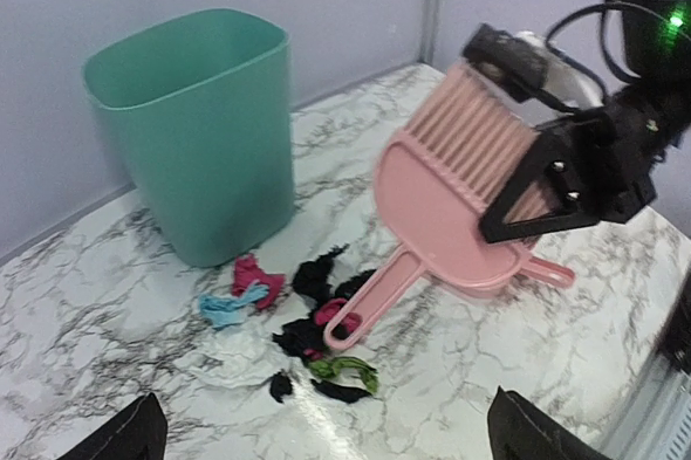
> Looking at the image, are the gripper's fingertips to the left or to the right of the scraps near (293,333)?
right
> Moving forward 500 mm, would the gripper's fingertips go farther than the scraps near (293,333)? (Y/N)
Y
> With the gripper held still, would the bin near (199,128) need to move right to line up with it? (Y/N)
Y
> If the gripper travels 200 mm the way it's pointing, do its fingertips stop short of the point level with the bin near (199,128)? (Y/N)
Y
